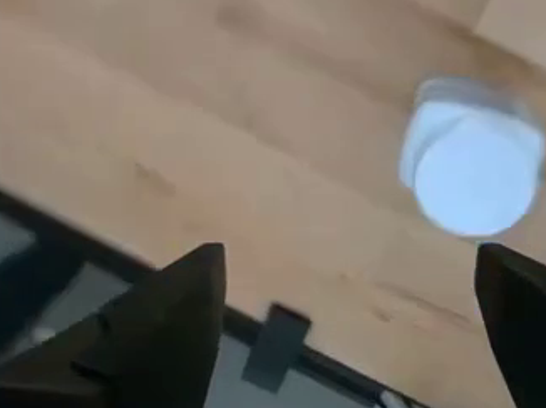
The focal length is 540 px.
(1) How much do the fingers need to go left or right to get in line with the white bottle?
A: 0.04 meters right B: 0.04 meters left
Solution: A
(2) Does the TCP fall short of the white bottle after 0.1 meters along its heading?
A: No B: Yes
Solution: A
